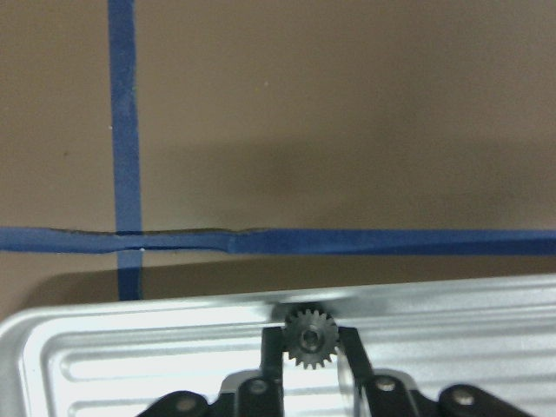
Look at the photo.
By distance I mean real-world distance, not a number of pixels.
**Question:** How far is point (470, 241) away from point (145, 35)? A rough figure will do.
**Answer:** 15 cm

**Question:** How far is point (133, 271) away from point (60, 215)? A rough figure will do.
**Answer:** 4 cm

**Question:** How far is point (535, 184) away from point (84, 341)? A rough figure will do.
**Answer:** 19 cm

**Question:** How far does point (145, 35) lie from the point of view of this shot? A rough figure will do.
**Answer:** 15 cm

